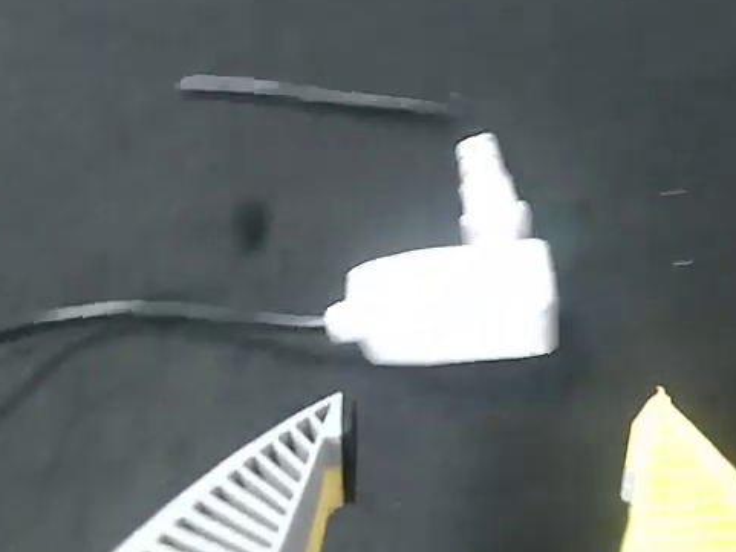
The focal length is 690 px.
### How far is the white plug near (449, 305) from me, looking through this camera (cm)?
About 17.3 cm

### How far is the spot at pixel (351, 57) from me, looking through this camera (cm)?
About 25.8 cm

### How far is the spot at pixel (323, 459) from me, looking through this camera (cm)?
About 10.7 cm

